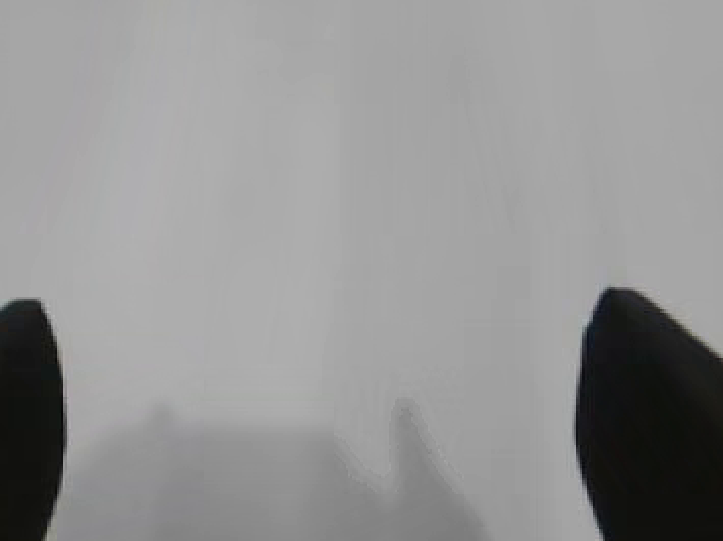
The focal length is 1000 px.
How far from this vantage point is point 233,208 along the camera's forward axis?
286mm

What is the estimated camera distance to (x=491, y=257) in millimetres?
284

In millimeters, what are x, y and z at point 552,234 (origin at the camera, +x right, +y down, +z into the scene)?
(55, -10, 289)

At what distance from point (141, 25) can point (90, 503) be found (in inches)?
6.01

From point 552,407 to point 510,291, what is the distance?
3.4cm

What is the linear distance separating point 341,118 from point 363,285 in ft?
0.190

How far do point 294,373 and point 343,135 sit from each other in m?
0.078

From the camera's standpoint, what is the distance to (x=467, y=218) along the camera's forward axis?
290mm

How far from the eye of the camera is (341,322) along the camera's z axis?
10.69 inches

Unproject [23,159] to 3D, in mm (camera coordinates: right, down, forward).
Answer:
(-99, -32, 289)

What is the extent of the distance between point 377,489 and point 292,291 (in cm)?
5.7

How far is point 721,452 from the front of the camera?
8.5 cm

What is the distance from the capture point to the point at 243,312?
0.889 feet

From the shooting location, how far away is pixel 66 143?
0.293 m

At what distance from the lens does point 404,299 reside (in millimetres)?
276

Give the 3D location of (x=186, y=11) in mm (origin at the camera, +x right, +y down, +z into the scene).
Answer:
(-58, -85, 322)

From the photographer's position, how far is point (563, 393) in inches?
10.47

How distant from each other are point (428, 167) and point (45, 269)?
11.3cm
